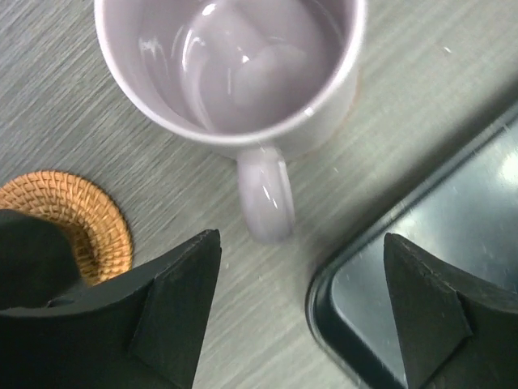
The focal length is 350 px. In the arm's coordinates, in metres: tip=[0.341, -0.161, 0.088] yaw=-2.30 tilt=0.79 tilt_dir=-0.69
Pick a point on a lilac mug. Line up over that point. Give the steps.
Lilac mug: pixel (288, 46)
Going straight down, the gripper lands at: (306, 216)
Error right in the picture ≈ -0.010 m
Error up in the picture ≈ 0.098 m
Picture right, in the arm's axes = (cos(yaw), sin(yaw)) = (cos(-2.30), sin(-2.30)) = (-0.666, -0.746)
Picture up, in the arm's axes = (-sin(yaw), cos(yaw)) = (0.746, -0.666)
Move = error right * picture right + error up * picture up = -0.010 * (-0.666, -0.746) + 0.098 * (0.746, -0.666) = (0.080, -0.058) m
Target = tip + move = (0.341, -0.161) + (0.080, -0.058) = (0.421, -0.219) m
Distance to move = sqrt(0.080^2 + (-0.058)^2) = 0.099 m
Lined up before moving (within 0.02 m)? 0.099 >= 0.02, so no
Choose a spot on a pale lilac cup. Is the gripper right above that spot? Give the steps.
Pale lilac cup: pixel (277, 142)
Going straight down, the gripper lands at: (306, 216)
Error right in the picture ≈ -0.007 m
Error up in the picture ≈ 0.039 m
Picture right, in the arm's axes = (cos(yaw), sin(yaw)) = (cos(-2.30), sin(-2.30)) = (-0.666, -0.746)
Picture up, in the arm's axes = (-sin(yaw), cos(yaw)) = (0.746, -0.666)
Move = error right * picture right + error up * picture up = -0.007 * (-0.666, -0.746) + 0.039 * (0.746, -0.666) = (0.034, -0.021) m
Target = tip + move = (0.341, -0.161) + (0.034, -0.021) = (0.375, -0.182) m
Distance to move = sqrt(0.034^2 + (-0.021)^2) = 0.040 m
Lined up (within 0.02 m)? 0.040 >= 0.02, so no
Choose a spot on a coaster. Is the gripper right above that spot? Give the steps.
Coaster: pixel (53, 196)
Going straight down, the gripper lands at: (306, 216)
Error right in the picture ≈ -0.156 m
Error up in the picture ≈ 0.012 m
Picture right, in the arm's axes = (cos(yaw), sin(yaw)) = (cos(-2.30), sin(-2.30)) = (-0.666, -0.746)
Picture up, in the arm's axes = (-sin(yaw), cos(yaw)) = (0.746, -0.666)
Move = error right * picture right + error up * picture up = -0.156 * (-0.666, -0.746) + 0.012 * (0.746, -0.666) = (0.113, 0.108) m
Target = tip + move = (0.341, -0.161) + (0.113, 0.108) = (0.454, -0.053) m
Distance to move = sqrt(0.113^2 + 0.108^2) = 0.156 m
Lined up (within 0.02 m)? 0.156 >= 0.02, so no
